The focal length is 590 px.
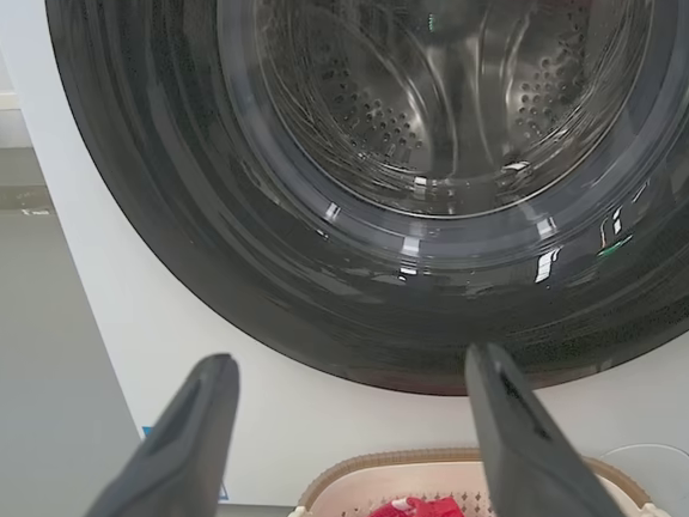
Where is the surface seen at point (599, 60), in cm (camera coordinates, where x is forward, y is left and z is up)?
(35.5, -15.9, 12.3)

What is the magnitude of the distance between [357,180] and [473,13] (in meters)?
0.13

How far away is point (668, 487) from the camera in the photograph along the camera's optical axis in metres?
0.51

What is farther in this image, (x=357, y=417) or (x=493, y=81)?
(x=357, y=417)

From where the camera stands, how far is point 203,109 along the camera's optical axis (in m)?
0.38

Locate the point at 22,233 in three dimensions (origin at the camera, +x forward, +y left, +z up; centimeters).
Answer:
(122.1, 66.1, 5.0)

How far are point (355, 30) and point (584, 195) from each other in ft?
0.63

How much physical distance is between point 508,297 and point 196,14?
26.8cm

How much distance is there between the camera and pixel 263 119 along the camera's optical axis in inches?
15.66

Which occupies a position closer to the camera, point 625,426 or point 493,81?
point 493,81

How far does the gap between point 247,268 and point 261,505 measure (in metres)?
0.33

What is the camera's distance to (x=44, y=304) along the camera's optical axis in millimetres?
995

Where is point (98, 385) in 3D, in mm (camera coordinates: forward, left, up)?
(806, 333, -174)

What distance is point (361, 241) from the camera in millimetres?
428

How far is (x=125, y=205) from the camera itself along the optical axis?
1.272ft

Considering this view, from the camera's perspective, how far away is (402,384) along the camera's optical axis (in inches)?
16.92

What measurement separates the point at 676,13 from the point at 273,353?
0.36m

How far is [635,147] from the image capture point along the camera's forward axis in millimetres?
369

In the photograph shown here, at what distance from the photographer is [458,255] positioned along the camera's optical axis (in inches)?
16.98

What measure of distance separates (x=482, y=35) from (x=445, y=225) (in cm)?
13.3
